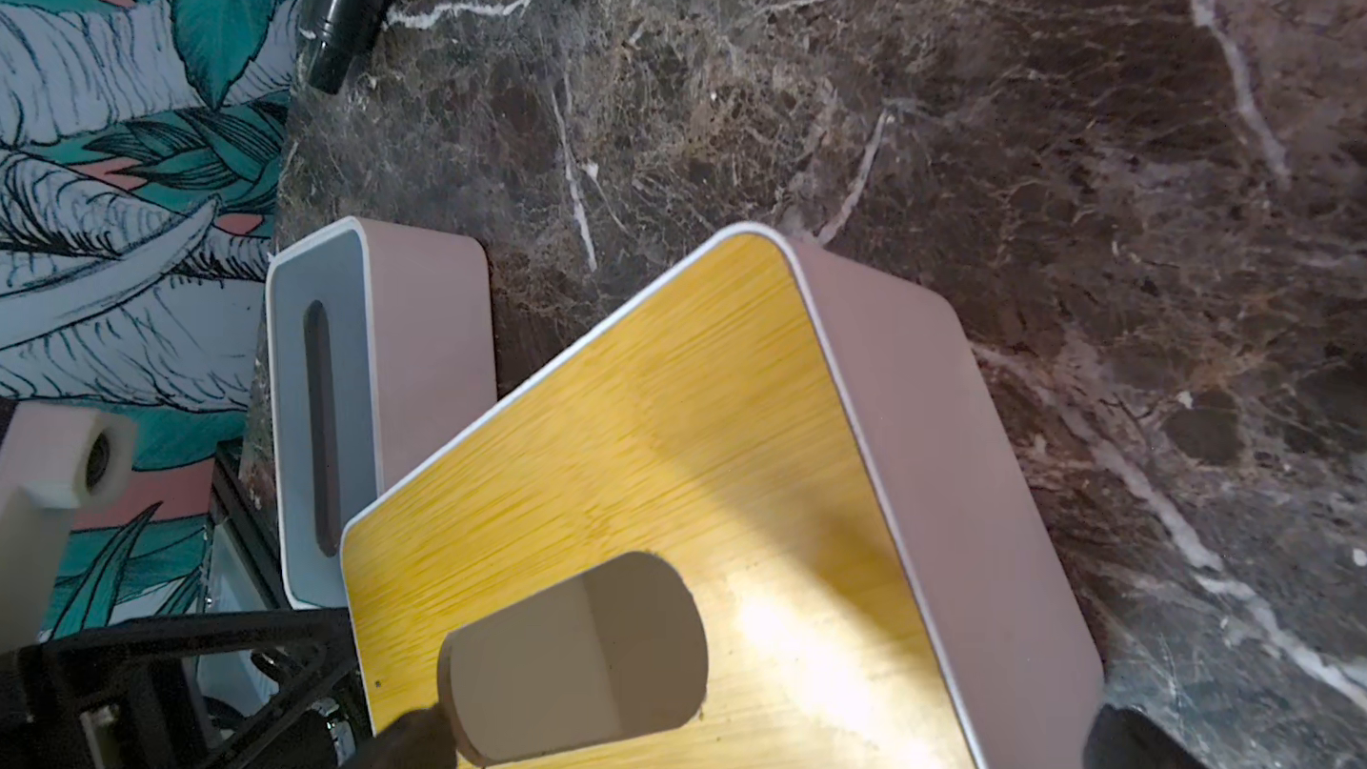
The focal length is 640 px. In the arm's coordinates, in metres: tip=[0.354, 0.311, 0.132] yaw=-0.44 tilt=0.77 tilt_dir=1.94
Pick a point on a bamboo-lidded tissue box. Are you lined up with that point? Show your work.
Bamboo-lidded tissue box: at (717, 587)
Going straight down, the gripper lands at: (839, 687)
Error right in the image ≈ -0.027 m
Error up in the image ≈ 0.012 m
Image right, in the arm's axes = (cos(yaw), sin(yaw)) = (cos(-0.44), sin(-0.44)) = (0.905, -0.426)
Image up, in the arm's axes = (-sin(yaw), cos(yaw)) = (0.426, 0.905)
Move = error right × image right + error up × image up = -0.027 × (0.905, -0.426) + 0.012 × (0.426, 0.905) = (-0.019, 0.022) m
Goal = tip + move = (0.354, 0.311) + (-0.019, 0.022) = (0.335, 0.333) m
Length of the move = √((-0.019)² + 0.022²) = 0.029 m
Lined up (within 0.02 m)? 0.029 ≥ 0.02, so no
